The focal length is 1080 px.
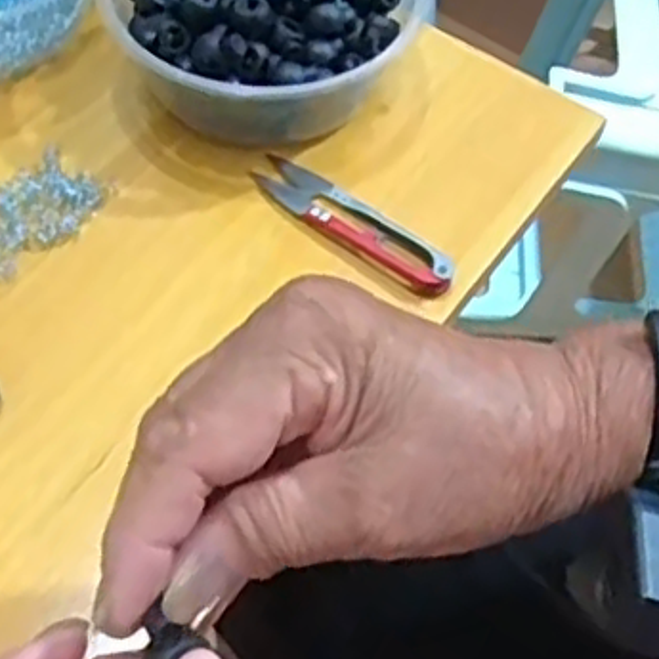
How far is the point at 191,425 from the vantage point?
251 millimetres

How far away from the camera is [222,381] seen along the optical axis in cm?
25.5

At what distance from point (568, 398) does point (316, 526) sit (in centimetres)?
7.2

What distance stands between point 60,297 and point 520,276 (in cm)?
63.2

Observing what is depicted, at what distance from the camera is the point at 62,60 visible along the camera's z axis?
1.646ft

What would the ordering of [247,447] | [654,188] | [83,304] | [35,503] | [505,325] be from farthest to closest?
[505,325]
[654,188]
[83,304]
[35,503]
[247,447]

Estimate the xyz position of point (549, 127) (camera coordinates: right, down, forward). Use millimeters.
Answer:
(105, -97, 511)

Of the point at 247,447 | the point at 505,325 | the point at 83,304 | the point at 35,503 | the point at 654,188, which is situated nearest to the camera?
the point at 247,447

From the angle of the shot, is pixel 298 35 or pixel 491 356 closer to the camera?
pixel 491 356

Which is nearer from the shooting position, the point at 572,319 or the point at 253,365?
the point at 253,365

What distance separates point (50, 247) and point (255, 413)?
0.226 meters

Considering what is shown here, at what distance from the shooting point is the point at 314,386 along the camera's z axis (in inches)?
9.91

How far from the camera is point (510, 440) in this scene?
26.7 cm

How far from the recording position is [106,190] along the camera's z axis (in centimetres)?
46.0

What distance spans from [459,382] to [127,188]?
0.244 m

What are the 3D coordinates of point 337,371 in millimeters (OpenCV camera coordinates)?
(2, 10, 252)

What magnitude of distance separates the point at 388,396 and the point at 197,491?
0.050 meters

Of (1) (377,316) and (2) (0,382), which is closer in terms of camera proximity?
(1) (377,316)

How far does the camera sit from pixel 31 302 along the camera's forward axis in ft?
1.415

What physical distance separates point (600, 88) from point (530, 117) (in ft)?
0.997

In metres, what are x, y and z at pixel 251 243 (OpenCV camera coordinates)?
(-0.033, -0.036, 0.452)

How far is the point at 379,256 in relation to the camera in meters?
0.446

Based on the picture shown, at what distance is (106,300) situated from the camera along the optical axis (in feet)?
1.431
